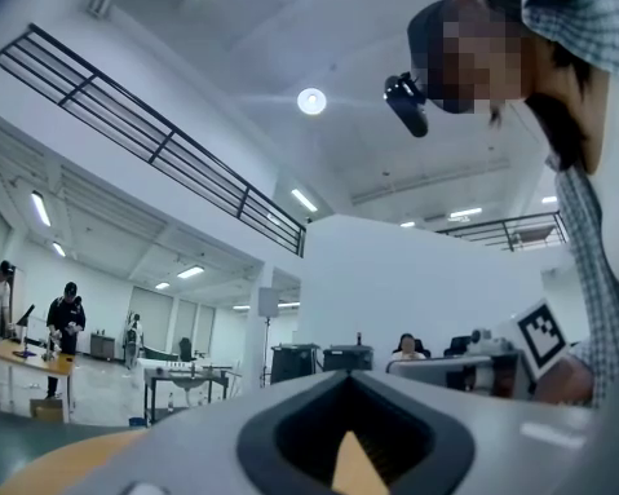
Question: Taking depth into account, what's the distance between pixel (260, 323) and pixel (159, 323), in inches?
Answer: around 147.9 inches

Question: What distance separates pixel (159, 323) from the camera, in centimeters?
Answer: around 421.4 centimeters

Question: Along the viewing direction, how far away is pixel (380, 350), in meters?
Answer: around 2.060 meters

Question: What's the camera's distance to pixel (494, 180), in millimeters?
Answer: around 3758 millimeters

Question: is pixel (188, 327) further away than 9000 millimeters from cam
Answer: no

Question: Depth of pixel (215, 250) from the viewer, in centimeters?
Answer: around 300.3 centimeters

